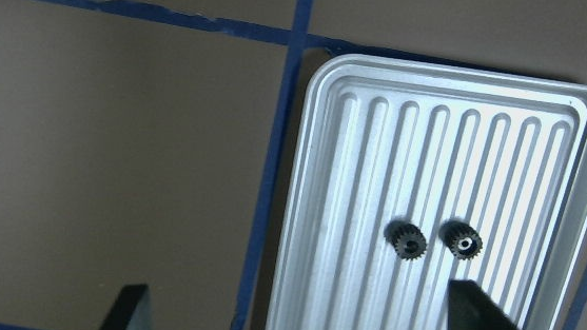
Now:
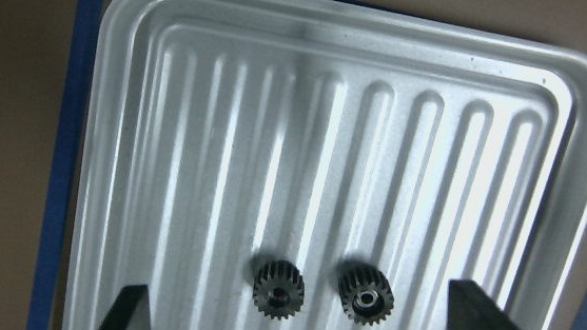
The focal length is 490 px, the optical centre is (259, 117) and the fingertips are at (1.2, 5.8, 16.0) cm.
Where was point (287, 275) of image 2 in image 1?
[414, 233]
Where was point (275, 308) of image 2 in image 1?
[409, 253]
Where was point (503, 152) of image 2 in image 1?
[547, 147]
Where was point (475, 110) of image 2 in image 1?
[529, 122]
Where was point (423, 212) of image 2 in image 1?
[497, 188]
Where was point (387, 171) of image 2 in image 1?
[475, 163]
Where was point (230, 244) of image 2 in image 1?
[376, 215]
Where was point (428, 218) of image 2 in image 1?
[501, 191]
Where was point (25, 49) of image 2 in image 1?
[249, 102]
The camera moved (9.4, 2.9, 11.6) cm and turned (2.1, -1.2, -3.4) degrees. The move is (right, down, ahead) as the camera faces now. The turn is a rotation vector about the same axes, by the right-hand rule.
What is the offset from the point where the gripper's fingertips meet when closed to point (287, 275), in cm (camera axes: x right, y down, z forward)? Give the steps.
In image 1: (414, 233)
Lens distortion: small
Without the rotation = (414, 233) rotated by (-2.1, 1.2, 3.4) degrees = (419, 262)
Disparity in x = 419 - 287 = 132 px
Pixels from centre = 419 - 259 = 160 px
Depth = (focal length · move right - pixels from centre · move ahead) / disparity = (490 · 9.4 - 160 · 11.6) / 132 = (4606 - 1856) / 132 = 2750 / 132 = 20.8 cm
Right of the camera = (x - centre x) · depth / focal length = (287 - 259) · 20.8 / 490 = 1.2 cm
Down from the camera = (y - centre y) · depth / focal length = (275 - 117) · 20.8 / 490 = 6.7 cm
From the fingertips = (right, down, depth) - fingertips = (1.2, 6.7, 20.8) - (1.2, 5.8, 16.0) = (0.0, 0.9, 4.8) cm
Would the fingertips close on that exact spot? no
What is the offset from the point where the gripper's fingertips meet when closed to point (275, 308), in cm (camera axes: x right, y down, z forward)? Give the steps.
In image 1: (409, 253)
Lens distortion: small
Without the rotation = (409, 253) rotated by (-2.1, 1.2, 3.4) degrees = (413, 283)
Disparity in x = 413 - 275 = 138 px
Pixels from centre = 413 - 259 = 154 px
Depth = (focal length · move right - pixels from centre · move ahead) / disparity = (490 · 9.4 - 154 · 11.6) / 138 = (4606 - 1786.4) / 138 = 2819.6 / 138 = 20.4 cm
Right of the camera = (x - centre x) · depth / focal length = (275 - 259) · 20.4 / 490 = 0.7 cm
Down from the camera = (y - centre y) · depth / focal length = (308 - 117) · 20.4 / 490 = 8.0 cm
From the fingertips = (right, down, depth) - fingertips = (0.7, 8.0, 20.4) - (1.2, 5.8, 16.0) = (-0.5, 2.2, 4.4) cm
Would the fingertips close on that exact spot? no
